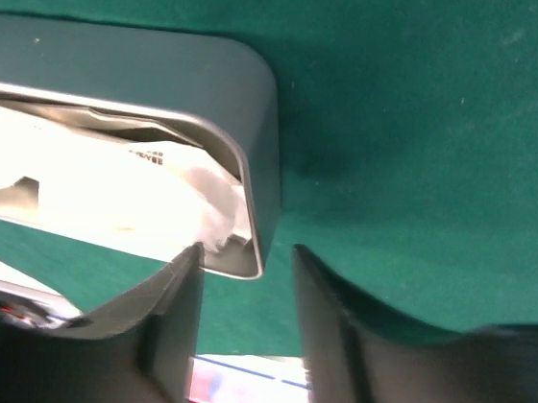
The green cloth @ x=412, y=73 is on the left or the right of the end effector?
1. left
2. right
2

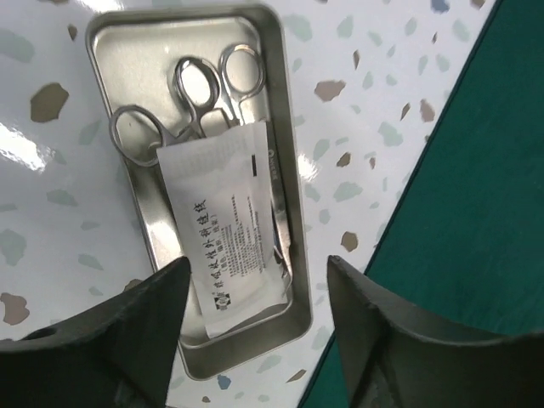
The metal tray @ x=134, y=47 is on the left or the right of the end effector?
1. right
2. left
2

